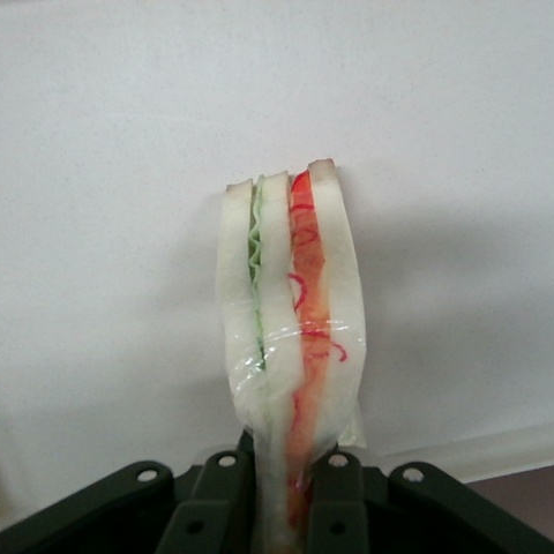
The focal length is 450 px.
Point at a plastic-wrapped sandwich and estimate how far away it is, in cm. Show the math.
Position in the image: (286, 271)
Edges: (226, 365), (365, 349)
Size in the image = √((365 - 226)² + (365 - 349)²) = 140 px
Actual size ≈ 4.2 cm
Depth = focal length · actual size / size in the image = 450 · 4.2 / 140 = 13.5 cm
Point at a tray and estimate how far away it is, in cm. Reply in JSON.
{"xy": [509, 141], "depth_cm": 20.7}
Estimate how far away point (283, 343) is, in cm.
13.2
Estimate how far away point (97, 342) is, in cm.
21.6
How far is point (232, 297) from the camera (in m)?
0.143
